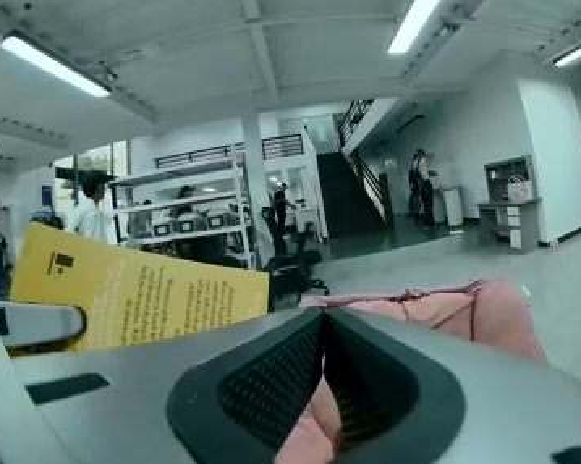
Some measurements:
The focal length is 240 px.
- Hey, which is nearer the camera, point <377, 222> or point <508, 73>?
- point <508, 73>
- Does point <394, 5> appear closer to the camera than point <400, 243> in this picture?
- yes
- Work out how much farther point <416, 170> lies from the camera than point <316, 96> does. Give it in metres.
- 1.11 m
- the depth at point <148, 141> in metres?
- 4.31 m
- Length of the straight line joining point <394, 5> and point <508, 73> in metres?
- 2.14 m
- How far are point <377, 222> and point <400, 243> from each other in metres?
- 1.48 m
